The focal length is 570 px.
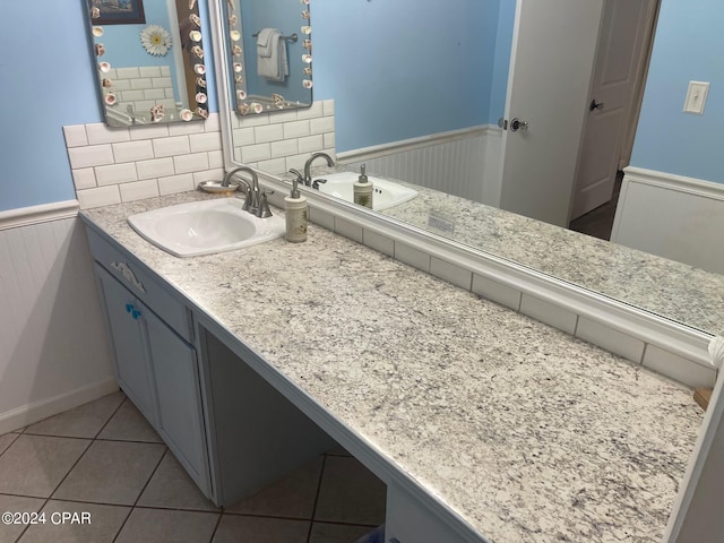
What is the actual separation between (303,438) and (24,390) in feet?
3.76

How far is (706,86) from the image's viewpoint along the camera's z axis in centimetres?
93

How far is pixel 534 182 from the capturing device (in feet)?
4.35

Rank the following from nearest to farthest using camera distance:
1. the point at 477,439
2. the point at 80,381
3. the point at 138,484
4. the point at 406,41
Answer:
the point at 477,439 → the point at 406,41 → the point at 138,484 → the point at 80,381

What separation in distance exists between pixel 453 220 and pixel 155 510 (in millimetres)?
1373

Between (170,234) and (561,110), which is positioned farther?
(170,234)

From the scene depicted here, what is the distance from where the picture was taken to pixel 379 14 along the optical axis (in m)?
1.69

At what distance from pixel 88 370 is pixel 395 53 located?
1.77 m

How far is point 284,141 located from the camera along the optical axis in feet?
7.11

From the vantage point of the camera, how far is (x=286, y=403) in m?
1.87

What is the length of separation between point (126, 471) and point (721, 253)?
198cm

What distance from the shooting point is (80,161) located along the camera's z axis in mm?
2062

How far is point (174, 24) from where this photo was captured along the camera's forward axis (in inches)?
83.5

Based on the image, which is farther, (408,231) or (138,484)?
(138,484)

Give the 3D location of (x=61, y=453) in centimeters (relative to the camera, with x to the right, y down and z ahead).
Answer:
(-113, 68, 214)

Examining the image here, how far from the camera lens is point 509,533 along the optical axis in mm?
805

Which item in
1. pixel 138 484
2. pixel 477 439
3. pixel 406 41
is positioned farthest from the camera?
pixel 138 484

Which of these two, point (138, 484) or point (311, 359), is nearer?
point (311, 359)

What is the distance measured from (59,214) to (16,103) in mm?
402

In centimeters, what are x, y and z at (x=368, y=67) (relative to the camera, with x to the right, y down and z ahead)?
(2, -63, 176)

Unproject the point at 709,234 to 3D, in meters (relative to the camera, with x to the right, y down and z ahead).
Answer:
(0.64, -0.07, 1.05)

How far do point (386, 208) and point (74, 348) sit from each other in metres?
1.45

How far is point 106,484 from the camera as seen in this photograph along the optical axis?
79.0 inches
